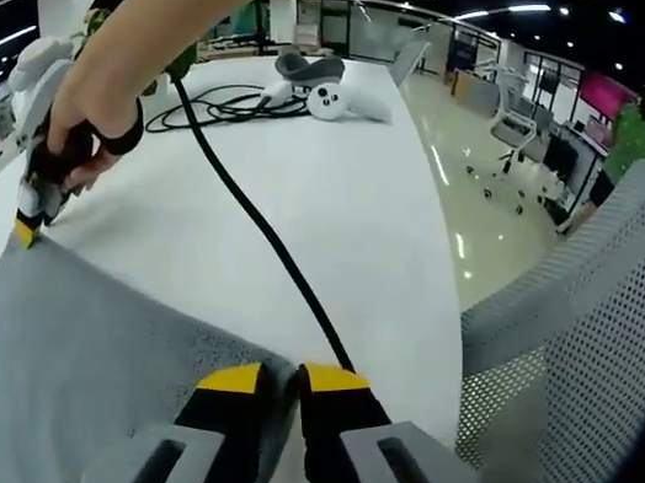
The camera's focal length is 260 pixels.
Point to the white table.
(326, 205)
